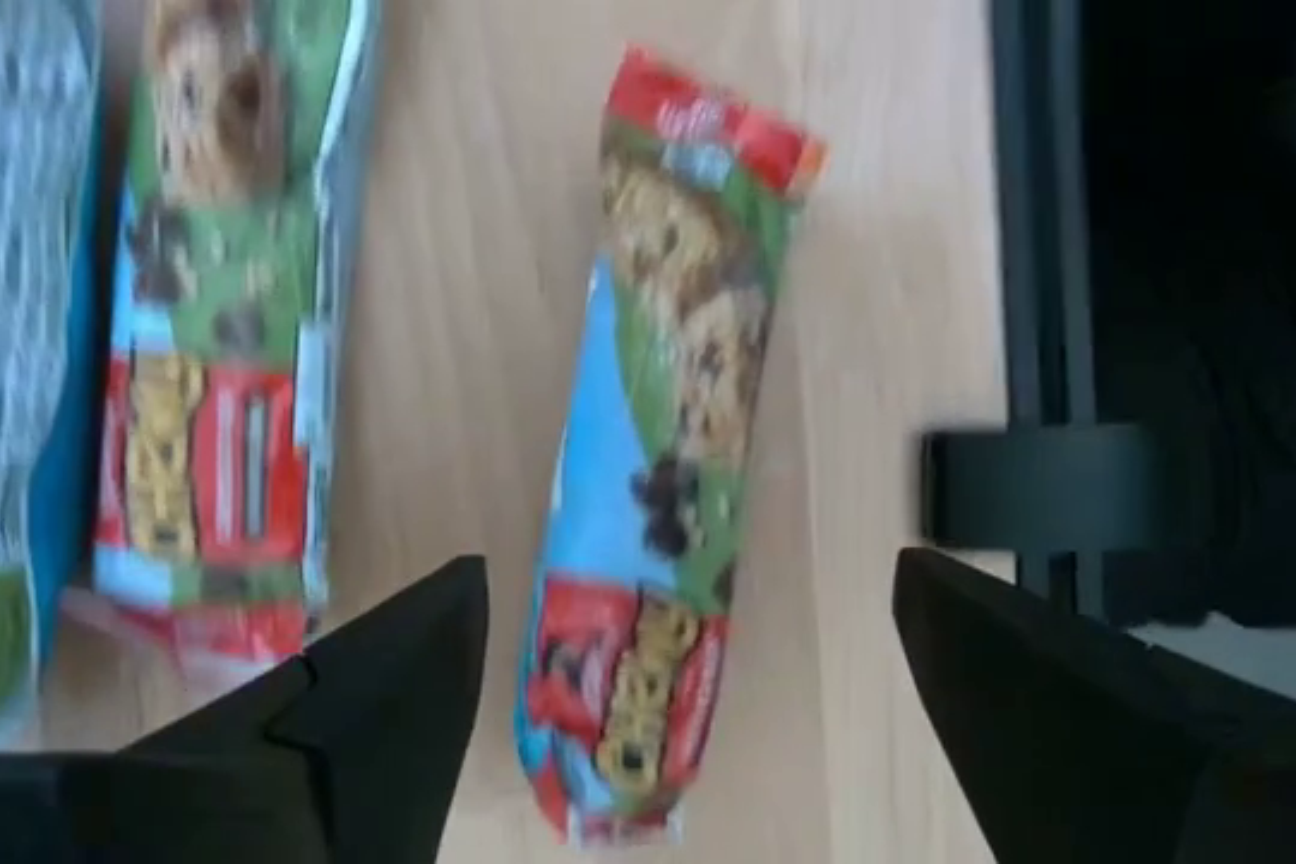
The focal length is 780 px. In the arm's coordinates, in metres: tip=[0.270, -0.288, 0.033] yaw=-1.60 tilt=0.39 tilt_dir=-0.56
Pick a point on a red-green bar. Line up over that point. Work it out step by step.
Red-green bar: pixel (658, 433)
Spot straight below the gripper: (664, 561)
Gap right in the picture ≈ -0.002 m
Gap up in the picture ≈ 0.020 m
Picture right, in the arm's axes = (cos(yaw), sin(yaw)) = (cos(-1.60), sin(-1.60)) = (-0.029, -1.000)
Picture up, in the arm's axes = (-sin(yaw), cos(yaw)) = (1.000, -0.029)
Move = gap right × picture right + gap up × picture up = -0.002 × (-0.029, -1.000) + 0.020 × (1.000, -0.029) = (0.020, 0.001) m
Goal = tip + move = (0.270, -0.288) + (0.020, 0.001) = (0.290, -0.287) m
Distance to move = √(0.020² + 0.001²) = 0.02002 m
Lined up to begin with (within 0.02 m)? 0.02002 ≥ 0.02, so no
